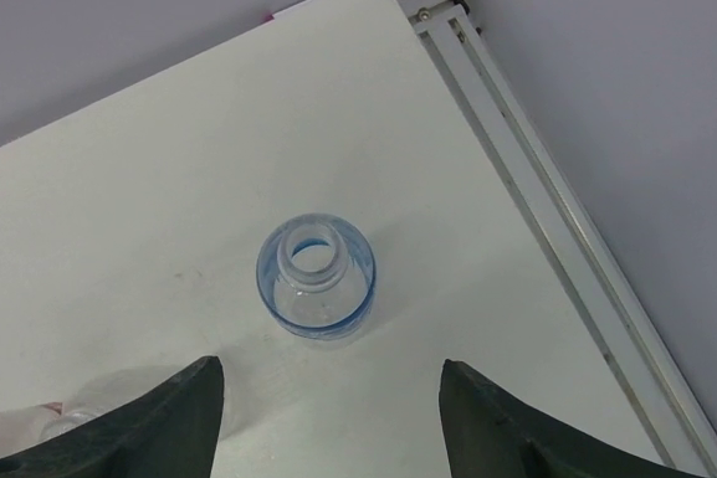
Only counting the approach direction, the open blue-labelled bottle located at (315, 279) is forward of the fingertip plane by 3 inches.
